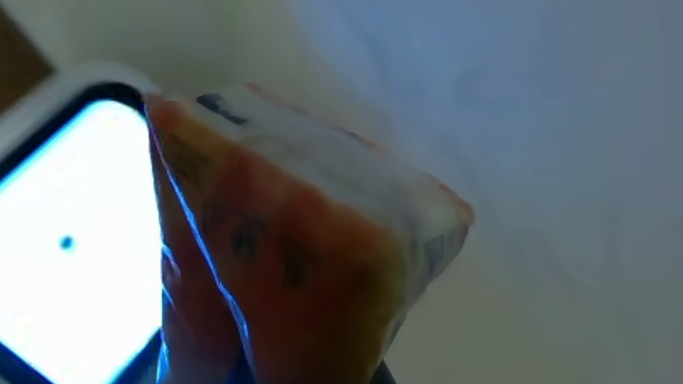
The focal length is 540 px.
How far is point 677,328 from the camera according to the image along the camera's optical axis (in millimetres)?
231

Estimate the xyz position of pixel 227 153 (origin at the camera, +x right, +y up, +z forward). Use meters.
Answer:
(-0.016, 0.006, 0.075)

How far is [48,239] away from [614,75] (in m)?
0.180

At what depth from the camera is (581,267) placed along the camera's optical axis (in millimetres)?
226

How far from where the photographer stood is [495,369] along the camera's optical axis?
0.281 meters

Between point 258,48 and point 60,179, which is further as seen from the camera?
point 258,48

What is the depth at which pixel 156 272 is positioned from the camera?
0.543ft

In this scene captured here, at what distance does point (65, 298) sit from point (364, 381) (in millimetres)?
112

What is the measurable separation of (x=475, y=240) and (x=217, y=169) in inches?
6.95

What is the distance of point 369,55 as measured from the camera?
0.196 metres

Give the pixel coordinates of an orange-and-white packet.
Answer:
(296, 254)

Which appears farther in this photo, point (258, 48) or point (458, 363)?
point (458, 363)

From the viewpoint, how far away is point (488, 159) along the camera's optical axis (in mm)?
209

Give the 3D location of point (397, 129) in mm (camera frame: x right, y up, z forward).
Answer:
(21, 24, 212)

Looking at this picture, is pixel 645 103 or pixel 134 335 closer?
pixel 134 335

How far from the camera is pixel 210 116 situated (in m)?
0.082

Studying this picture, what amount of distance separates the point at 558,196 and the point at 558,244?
0.024m

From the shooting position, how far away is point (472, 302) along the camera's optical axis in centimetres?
25.7
